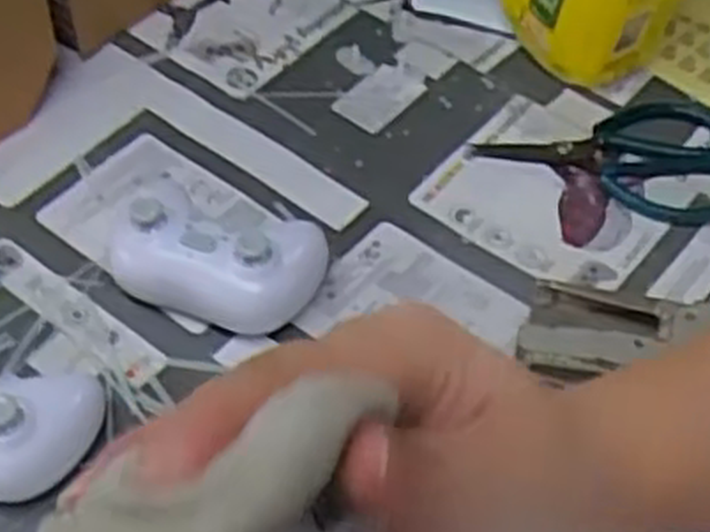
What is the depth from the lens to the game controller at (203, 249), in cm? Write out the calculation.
Edge pixels: (111, 233), (317, 292)
Physical span across the line of sight ≈ 11.3 cm
Span in pixels = sqrt((317 - 111)^2 + (292 - 233)^2) = 214 px
Focal length ≈ 1000 px
Distance = focal length * physical span / span in pixels = 1000 * 11.3 / 214 = 52.8 cm
